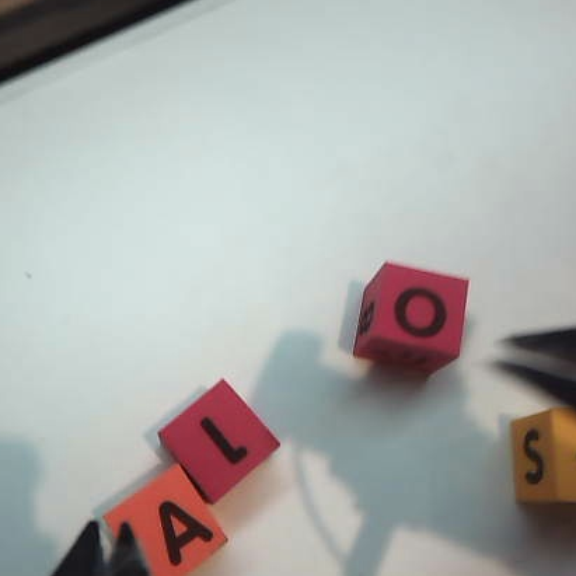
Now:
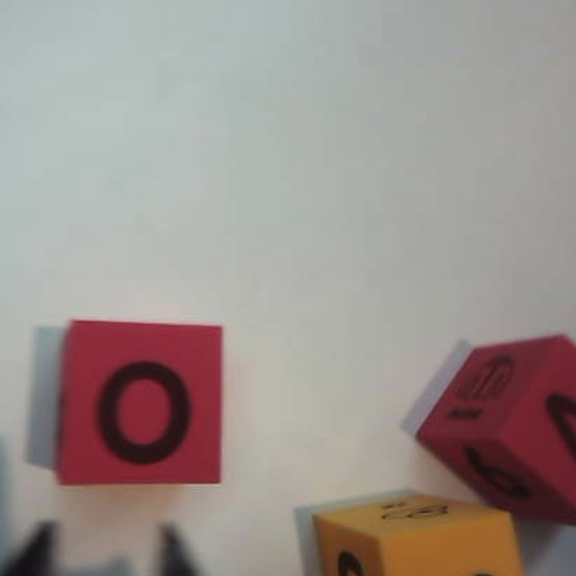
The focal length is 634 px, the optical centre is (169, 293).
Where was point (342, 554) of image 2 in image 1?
[527, 433]
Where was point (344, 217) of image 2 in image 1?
[556, 251]
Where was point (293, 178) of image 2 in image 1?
[523, 223]
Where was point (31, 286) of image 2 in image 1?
[350, 259]
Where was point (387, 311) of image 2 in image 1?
out of view
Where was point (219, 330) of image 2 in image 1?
[467, 281]
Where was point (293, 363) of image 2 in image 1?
[509, 331]
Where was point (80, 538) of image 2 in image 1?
[363, 395]
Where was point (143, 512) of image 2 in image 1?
[401, 391]
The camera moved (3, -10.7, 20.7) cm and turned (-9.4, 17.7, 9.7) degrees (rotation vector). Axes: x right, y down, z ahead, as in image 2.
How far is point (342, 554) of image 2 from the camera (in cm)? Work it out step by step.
In image 1: (527, 433)
Lens distortion: small
Corrected for the turn = (527, 433) rotated by (9.4, -17.7, -9.7) degrees = (305, 278)
Parallax in y = 278 - 554 = -276 px
Pixels from centre = 278 - 293 = -15 px
Depth = (focal length · move down - pixels from centre · move ahead) / parallax = (634 · (-10.7) - (-15) · 20.7) / (-276) = (-6783.8 - (-310.5)) / (-276) = -6473.3 / (-276) = 23.5 cm
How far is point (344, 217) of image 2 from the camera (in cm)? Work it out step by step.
In image 1: (556, 251)
Lens distortion: small
Corrected for the turn = (556, 251) rotated by (9.4, -17.7, -9.7) degrees = (312, 112)
Parallax in y = 112 - 217 = -105 px
Pixels from centre = 112 - 293 = -181 px
Depth = (focal length · move down - pixels from centre · move ahead) / parallax = (634 · (-10.7) - (-181) · 20.7) / (-105) = (-6783.8 - (-3746.7)) / (-105) = -3037.1 / (-105) = 28.9 cm
